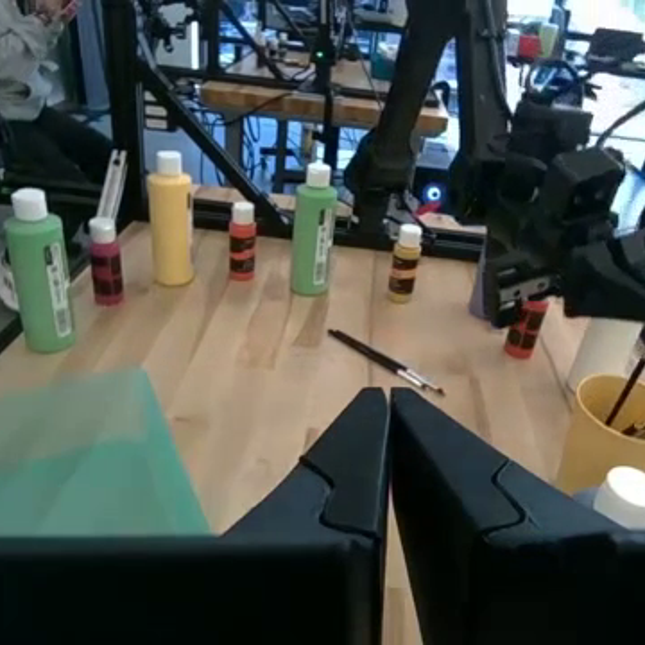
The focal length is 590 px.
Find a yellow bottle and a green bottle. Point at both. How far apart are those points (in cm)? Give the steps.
Yellow bottle: at (171, 185), depth ≈ 66.5 cm
Green bottle: at (34, 239), depth ≈ 53.5 cm
Offset in the image plane ≈ 11.8 cm
Depth offset = 66.5 - 53.5 = 13.0 cm
Distance = √(offset in the image plane² + depth offset²) = √(11.8² + 13.0²) = 17.6 cm
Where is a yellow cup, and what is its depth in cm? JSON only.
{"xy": [601, 448], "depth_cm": 43.2}
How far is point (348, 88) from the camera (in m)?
1.747
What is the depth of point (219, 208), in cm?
92.0
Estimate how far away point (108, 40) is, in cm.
74.7
